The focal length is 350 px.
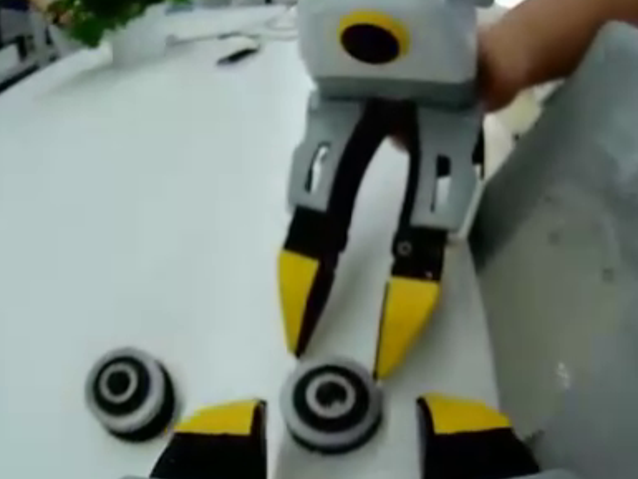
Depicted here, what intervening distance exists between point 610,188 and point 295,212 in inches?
7.26

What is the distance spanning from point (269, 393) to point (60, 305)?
0.148 m

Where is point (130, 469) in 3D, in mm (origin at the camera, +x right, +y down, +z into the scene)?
(-86, 103, 116)

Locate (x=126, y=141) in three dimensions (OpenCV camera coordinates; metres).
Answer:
(-0.216, -0.108, 0.341)

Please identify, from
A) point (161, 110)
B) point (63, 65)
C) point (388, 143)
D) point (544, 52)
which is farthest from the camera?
point (63, 65)

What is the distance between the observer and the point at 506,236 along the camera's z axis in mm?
234

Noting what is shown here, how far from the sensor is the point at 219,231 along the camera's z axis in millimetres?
234

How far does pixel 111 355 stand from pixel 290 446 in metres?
0.093

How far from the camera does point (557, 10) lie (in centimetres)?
16.5

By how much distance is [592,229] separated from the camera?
0.163m

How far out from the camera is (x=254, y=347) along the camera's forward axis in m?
0.170

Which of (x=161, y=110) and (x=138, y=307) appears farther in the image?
(x=161, y=110)

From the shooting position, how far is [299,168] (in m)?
0.170

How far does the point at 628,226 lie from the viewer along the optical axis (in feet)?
0.452

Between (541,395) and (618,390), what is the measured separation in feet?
0.155

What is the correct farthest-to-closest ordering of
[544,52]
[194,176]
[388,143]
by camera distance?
[388,143], [194,176], [544,52]

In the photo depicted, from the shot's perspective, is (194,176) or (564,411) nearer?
(564,411)

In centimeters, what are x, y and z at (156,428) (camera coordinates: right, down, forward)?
(-7.3, 8.4, 12.8)

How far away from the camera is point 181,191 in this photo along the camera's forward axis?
268mm

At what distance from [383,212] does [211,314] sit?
0.459 feet

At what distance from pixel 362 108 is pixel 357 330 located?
0.113 meters

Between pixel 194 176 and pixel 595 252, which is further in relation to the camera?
pixel 194 176

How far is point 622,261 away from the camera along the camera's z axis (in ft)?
0.451
